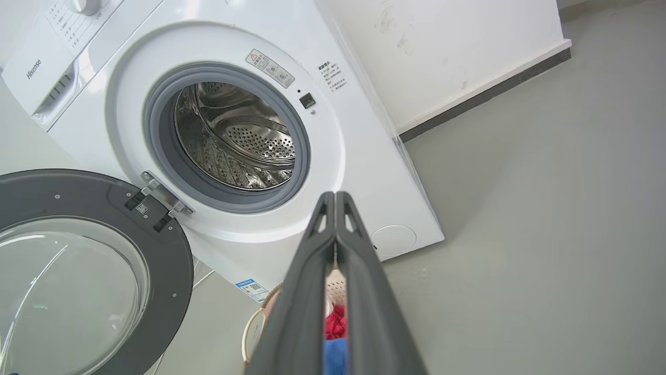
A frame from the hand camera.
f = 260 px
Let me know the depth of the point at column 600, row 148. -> 595 millimeters.
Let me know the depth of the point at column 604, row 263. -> 437 millimeters.
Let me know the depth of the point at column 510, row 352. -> 426 millimeters.
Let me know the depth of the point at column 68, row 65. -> 443 millimeters.
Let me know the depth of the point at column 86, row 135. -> 513 millimeters.
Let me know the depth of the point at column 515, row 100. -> 906 millimeters.
